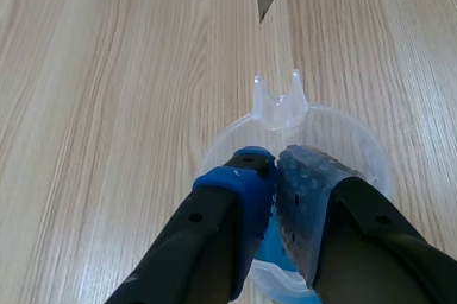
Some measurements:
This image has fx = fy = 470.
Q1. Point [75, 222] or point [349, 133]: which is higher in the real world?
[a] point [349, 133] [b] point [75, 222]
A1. [a] point [349, 133]

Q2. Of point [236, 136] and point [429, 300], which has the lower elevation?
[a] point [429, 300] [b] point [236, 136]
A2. [b] point [236, 136]

